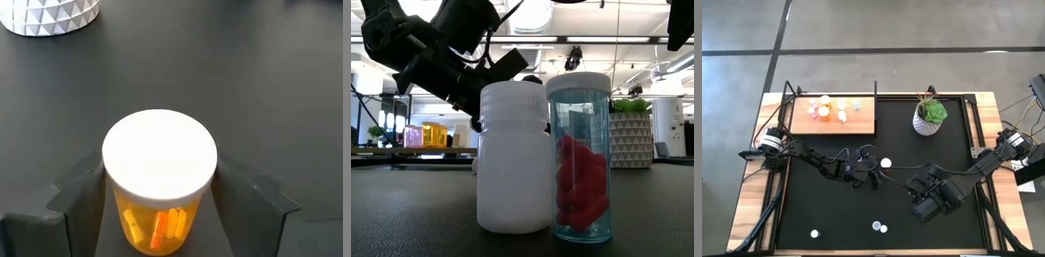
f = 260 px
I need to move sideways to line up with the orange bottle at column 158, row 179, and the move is 2 mm left.
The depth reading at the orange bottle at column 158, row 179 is 89 mm.
